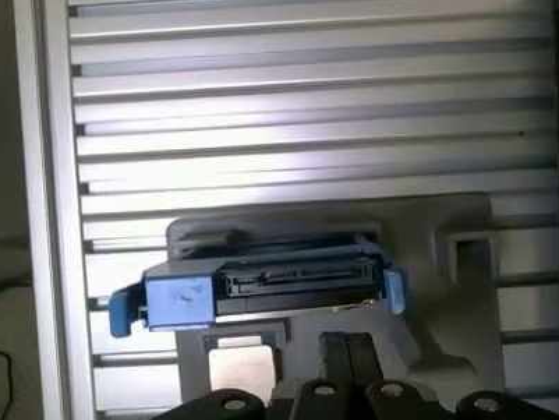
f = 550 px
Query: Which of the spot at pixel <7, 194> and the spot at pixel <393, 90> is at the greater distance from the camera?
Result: spot at pixel <7, 194>
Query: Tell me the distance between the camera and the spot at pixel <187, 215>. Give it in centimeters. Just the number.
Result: 37.5
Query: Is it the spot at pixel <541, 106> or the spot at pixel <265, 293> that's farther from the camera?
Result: spot at pixel <541, 106>
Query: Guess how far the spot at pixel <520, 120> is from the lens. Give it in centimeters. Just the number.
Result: 35.7
